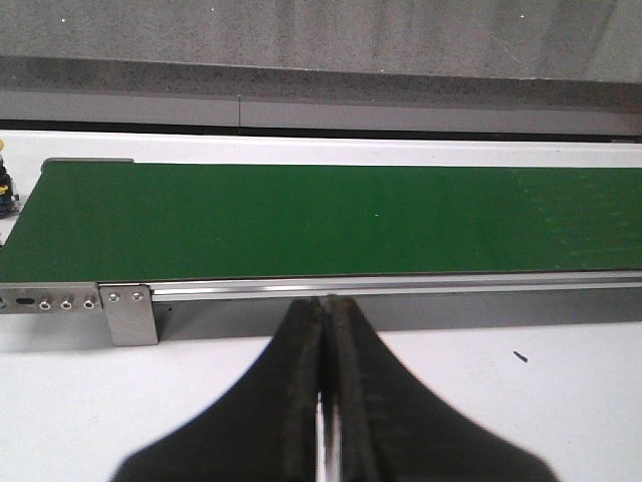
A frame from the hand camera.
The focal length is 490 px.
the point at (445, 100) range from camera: 64 centimeters
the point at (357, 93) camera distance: 62 centimeters
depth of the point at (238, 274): 36 centimeters
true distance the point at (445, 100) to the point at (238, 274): 40 centimeters
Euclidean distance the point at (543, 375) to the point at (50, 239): 40 centimeters
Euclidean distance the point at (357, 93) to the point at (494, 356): 36 centimeters
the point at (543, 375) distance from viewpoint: 40 centimeters
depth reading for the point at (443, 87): 62 centimeters
